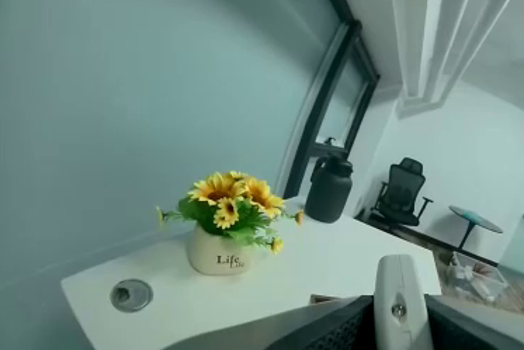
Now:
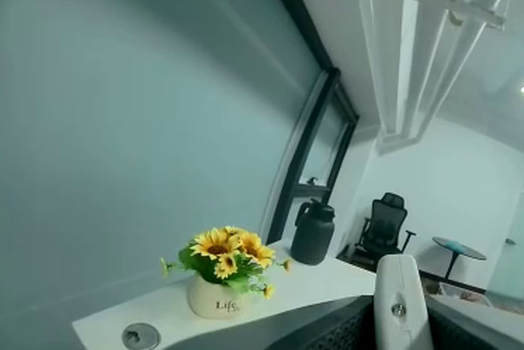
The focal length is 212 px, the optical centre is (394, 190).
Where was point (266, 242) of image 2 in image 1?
[279, 196]
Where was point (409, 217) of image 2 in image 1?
[427, 184]
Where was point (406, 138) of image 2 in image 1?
[428, 102]
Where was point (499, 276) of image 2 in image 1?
[513, 251]
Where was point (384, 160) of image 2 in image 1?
[404, 124]
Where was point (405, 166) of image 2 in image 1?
[425, 131]
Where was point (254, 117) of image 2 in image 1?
[269, 69]
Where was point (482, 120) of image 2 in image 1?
[509, 88]
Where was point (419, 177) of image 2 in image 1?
[439, 143]
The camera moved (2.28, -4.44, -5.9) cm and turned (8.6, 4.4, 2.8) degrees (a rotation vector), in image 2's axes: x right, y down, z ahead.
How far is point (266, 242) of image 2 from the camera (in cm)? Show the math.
Match in image 1: (279, 196)
Lens distortion: too large to triangulate
Estimated depth: about 129.8 cm
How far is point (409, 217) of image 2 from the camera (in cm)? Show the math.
Match in image 1: (427, 184)
Lens distortion: small
Without the rotation = (427, 184) rotated by (-8.6, -4.4, -2.8) degrees = (411, 215)
Disparity in x = 411 - 409 = 2 px, too small to triangulate
Estimated depth: about 321.1 cm
